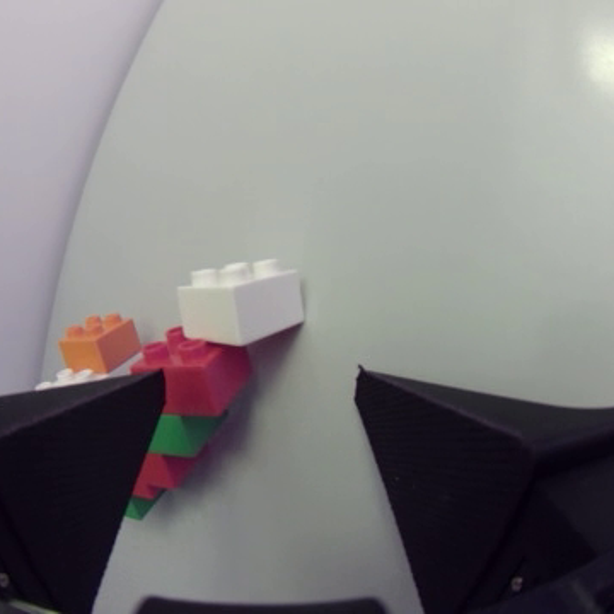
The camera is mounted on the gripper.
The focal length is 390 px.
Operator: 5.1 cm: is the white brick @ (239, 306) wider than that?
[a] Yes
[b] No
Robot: [b]
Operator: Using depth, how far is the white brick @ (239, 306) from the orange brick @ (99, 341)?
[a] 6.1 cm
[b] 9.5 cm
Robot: [b]
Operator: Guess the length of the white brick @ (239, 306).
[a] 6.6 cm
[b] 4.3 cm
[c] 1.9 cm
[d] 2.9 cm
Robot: [b]
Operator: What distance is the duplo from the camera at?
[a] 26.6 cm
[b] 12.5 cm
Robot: [b]
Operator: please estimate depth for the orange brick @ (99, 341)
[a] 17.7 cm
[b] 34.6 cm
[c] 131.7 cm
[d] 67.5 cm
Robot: [a]
